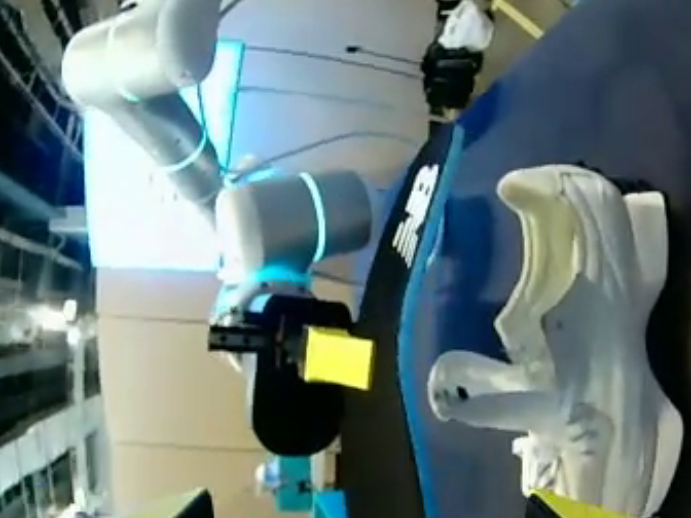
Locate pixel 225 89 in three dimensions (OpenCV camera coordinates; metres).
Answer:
(-0.480, -0.692, 1.610)

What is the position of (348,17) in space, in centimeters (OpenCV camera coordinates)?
(-0.2, -153.6, 244.5)

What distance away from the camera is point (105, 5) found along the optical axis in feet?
12.394

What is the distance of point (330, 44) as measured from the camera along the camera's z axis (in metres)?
2.426

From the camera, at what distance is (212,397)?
226.8 centimetres

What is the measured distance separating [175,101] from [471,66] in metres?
2.058

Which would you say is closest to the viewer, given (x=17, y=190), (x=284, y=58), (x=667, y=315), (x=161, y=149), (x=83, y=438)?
(x=667, y=315)

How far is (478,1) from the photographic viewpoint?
2.098 metres

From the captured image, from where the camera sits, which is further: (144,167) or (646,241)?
(144,167)

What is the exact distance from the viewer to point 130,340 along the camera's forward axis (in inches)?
85.18

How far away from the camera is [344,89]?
244.3cm

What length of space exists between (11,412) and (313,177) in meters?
5.809

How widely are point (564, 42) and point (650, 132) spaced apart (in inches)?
7.03

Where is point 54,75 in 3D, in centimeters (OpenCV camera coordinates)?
(-369.3, -252.9, 430.6)

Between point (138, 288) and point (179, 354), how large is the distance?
427 millimetres

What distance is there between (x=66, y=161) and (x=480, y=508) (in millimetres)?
6309

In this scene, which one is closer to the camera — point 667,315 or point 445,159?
point 445,159

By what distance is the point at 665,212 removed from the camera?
0.845 feet

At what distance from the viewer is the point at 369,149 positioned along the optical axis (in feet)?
8.038

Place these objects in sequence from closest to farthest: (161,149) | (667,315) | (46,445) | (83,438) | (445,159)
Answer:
(445,159), (667,315), (161,149), (46,445), (83,438)

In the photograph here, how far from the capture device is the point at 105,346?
2.134 meters

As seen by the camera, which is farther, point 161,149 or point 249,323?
point 161,149

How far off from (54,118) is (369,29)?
4520mm
